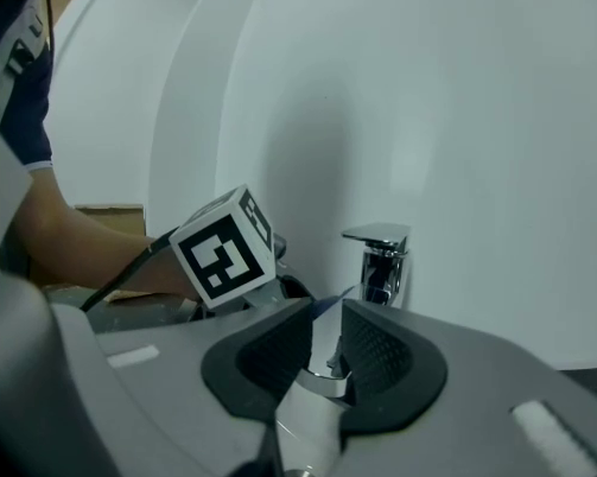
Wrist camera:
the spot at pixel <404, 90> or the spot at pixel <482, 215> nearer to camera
The spot at pixel <482, 215>.
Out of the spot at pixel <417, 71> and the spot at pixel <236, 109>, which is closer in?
The spot at pixel <417, 71>.
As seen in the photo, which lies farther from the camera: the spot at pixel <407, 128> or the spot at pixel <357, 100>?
The spot at pixel <357, 100>.
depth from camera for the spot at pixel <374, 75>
19.2 centimetres.
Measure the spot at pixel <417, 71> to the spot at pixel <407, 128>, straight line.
9.4 centimetres.
